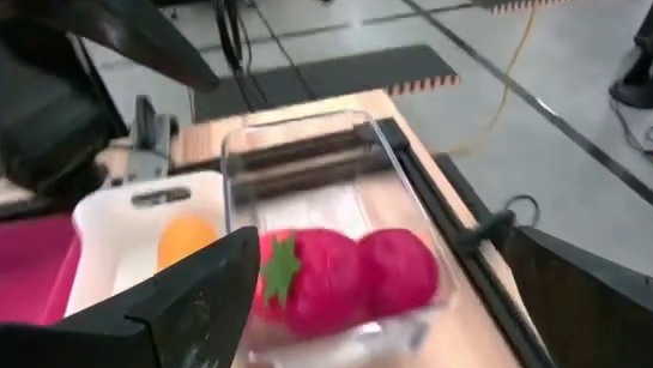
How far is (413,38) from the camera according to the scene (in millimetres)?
2479

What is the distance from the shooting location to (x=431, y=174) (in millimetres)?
462

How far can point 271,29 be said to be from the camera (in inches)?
101.80

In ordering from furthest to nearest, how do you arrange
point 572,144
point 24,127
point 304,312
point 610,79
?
point 610,79
point 572,144
point 24,127
point 304,312

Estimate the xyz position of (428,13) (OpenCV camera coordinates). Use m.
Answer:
(0.736, -1.227, 2.754)

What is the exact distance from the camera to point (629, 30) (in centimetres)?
250.2

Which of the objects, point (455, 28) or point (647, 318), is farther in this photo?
point (455, 28)

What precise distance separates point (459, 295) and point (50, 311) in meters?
0.344

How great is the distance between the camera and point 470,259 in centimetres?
37.7

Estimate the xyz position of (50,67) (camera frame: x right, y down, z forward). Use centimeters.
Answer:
(-24.4, -10.3, 35.5)

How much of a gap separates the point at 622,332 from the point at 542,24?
124.03 inches

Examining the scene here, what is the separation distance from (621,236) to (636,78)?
3.664 feet

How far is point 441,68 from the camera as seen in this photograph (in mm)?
2181

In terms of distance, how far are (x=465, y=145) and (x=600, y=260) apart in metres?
1.783

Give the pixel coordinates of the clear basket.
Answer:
(362,140)

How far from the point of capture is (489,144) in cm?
175.4

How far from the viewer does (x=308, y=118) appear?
56.3cm

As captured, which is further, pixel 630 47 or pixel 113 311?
pixel 630 47
